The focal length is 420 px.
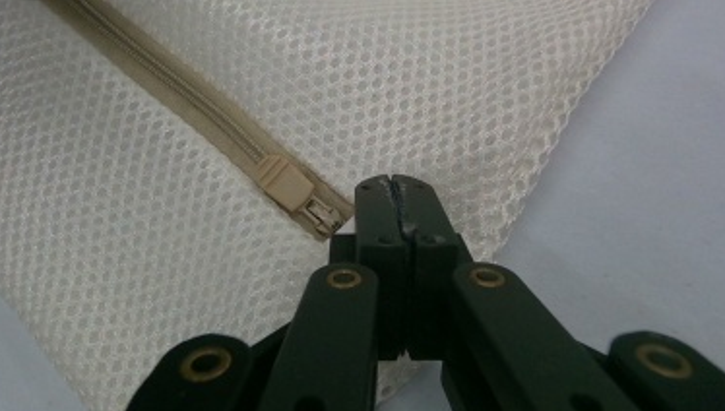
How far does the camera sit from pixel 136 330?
9.3 cm

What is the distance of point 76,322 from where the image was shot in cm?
9.5

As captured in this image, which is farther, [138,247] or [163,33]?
[163,33]

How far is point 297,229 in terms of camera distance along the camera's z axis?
98 mm

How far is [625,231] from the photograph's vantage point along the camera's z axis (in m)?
0.106

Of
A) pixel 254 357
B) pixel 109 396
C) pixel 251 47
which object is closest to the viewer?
pixel 254 357

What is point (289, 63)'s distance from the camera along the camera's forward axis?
0.372 feet

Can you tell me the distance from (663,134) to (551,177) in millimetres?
36

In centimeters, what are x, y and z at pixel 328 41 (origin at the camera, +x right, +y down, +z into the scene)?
(-0.9, -4.4, 11.2)

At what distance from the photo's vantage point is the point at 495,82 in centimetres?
10.2

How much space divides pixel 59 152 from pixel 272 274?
0.078 m

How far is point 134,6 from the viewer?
0.474 ft

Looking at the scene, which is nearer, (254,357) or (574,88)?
(254,357)

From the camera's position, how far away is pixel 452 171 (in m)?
0.097

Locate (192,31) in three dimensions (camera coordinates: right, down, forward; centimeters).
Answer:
(-5.3, -5.4, 13.0)

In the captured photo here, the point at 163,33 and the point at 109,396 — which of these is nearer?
the point at 109,396

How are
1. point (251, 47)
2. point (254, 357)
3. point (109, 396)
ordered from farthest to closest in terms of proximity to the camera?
point (251, 47) > point (109, 396) > point (254, 357)

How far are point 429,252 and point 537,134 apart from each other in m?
0.044

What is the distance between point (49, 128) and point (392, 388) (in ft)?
0.400

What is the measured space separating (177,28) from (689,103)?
0.156 m

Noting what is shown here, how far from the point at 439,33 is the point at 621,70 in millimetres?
59

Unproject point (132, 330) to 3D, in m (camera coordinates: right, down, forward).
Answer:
(-0.051, 0.028, 0.093)

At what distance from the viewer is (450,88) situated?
0.338ft
